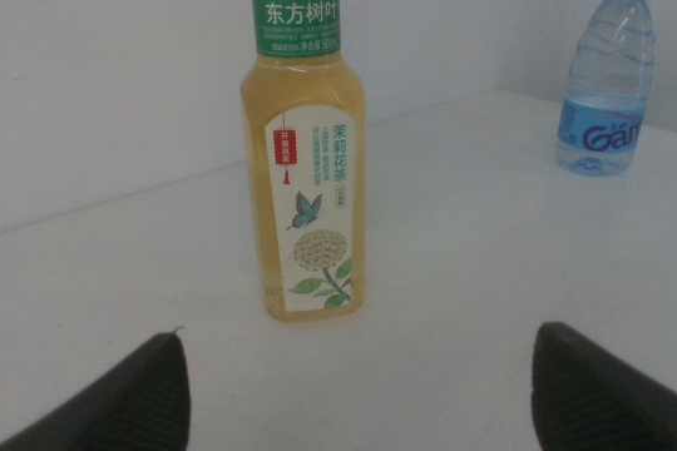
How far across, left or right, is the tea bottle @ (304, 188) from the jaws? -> 0.021 metres to the left
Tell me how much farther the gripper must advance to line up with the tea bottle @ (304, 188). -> 0.167 metres
